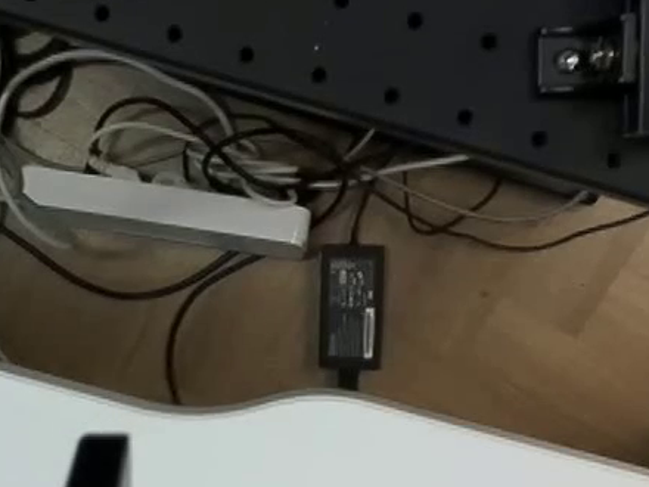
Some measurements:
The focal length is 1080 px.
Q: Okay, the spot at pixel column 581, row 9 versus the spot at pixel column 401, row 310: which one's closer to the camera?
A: spot at pixel column 581, row 9
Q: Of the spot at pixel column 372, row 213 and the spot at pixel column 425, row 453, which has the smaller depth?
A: spot at pixel column 425, row 453
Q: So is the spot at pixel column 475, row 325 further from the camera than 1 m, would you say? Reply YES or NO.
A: YES
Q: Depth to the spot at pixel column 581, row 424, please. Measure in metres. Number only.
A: 1.27
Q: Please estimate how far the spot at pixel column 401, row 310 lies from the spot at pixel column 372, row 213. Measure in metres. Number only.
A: 0.12
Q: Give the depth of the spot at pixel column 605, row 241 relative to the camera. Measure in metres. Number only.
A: 1.27
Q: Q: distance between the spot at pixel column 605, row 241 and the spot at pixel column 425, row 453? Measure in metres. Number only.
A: 0.84
